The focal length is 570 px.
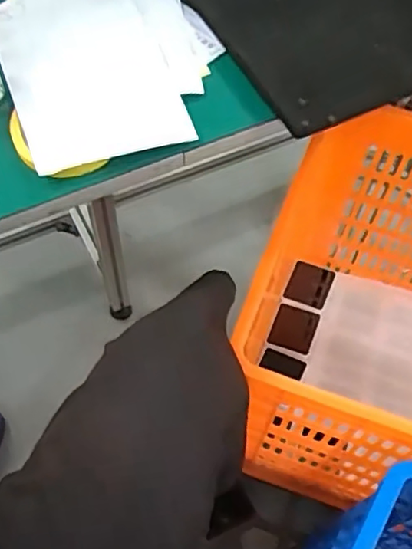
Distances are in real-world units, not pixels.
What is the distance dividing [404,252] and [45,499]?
82.5 centimetres

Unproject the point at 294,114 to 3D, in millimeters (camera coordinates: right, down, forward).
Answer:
(76, -128, 537)

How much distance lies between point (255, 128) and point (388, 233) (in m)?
0.55

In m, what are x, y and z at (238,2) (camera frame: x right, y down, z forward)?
(0.031, -0.252, 0.634)

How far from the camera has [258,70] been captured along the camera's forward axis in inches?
23.41

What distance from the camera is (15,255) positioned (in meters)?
1.31

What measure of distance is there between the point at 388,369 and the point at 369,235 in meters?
0.24

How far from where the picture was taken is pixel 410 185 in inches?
37.38

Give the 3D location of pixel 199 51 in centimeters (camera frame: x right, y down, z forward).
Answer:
(-0.7, -20.2, 61.1)

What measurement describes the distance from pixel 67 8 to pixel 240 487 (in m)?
0.73

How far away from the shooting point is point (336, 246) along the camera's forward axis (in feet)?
3.62

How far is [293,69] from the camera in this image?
0.59 metres

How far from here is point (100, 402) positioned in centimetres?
48.1

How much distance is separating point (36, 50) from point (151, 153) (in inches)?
7.05

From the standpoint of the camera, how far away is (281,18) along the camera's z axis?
2.045 ft

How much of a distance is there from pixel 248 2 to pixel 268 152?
2.799 ft

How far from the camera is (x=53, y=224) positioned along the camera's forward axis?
1.31 metres

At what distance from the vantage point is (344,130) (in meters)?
0.91
